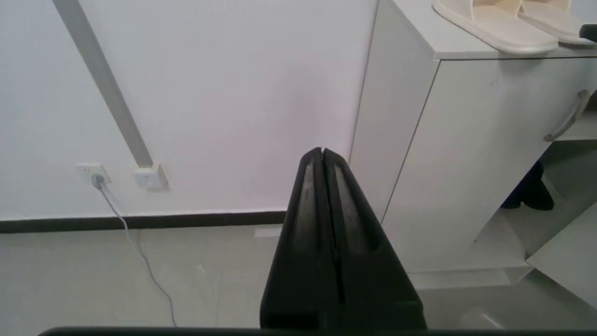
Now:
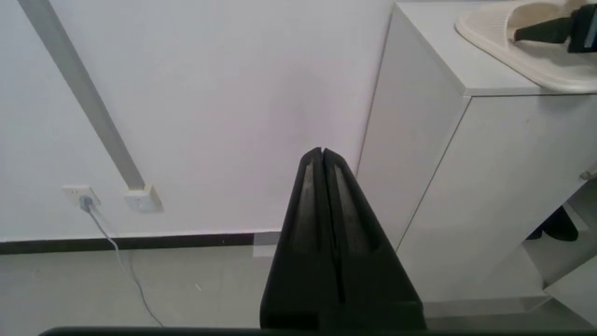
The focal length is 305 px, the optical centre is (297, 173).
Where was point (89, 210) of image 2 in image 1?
[100, 188]
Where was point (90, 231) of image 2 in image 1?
[102, 210]
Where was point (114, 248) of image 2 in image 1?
[123, 227]
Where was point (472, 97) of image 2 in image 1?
[441, 60]
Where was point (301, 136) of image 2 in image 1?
[299, 116]
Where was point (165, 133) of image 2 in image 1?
[174, 113]
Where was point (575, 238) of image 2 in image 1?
[551, 207]
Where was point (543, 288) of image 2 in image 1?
[525, 259]
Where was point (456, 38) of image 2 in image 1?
[432, 15]
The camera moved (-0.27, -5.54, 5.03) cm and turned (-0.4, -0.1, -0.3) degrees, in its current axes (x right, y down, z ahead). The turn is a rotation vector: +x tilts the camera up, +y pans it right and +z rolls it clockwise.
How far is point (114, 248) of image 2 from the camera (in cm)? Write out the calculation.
Match in image 1: (123, 227)
Lens distortion: small
Without the rotation = (123, 227) rotated by (0.4, 0.1, 0.3) degrees = (124, 224)
Parallax in y = 224 − 248 = -24 px
Pixels from centre = 224 − 173 = 51 px
Depth = (focal length × move down − pixels from centre × move ahead) ÷ parallax = (305 × (-5.54) − 51 × 5.03) ÷ (-24) = (-1689.7 − 256.53) ÷ (-24) = -1946.23 ÷ (-24) = 81.1 cm
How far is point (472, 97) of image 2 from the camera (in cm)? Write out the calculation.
Match in image 1: (441, 60)
Lens distortion: small
Without the rotation = (441, 60) rotated by (0.4, 0.1, 0.3) degrees = (443, 58)
Parallax in y = 58 − 97 = -39 px
Pixels from centre = 58 − 173 = -115 px
Depth = (focal length × move down − pixels from centre × move ahead) ÷ parallax = (305 × (-5.54) − (-115) × 5.03) ÷ (-39) = (-1689.7 − (-578.45)) ÷ (-39) = -1111.25 ÷ (-39) = 28.5 cm
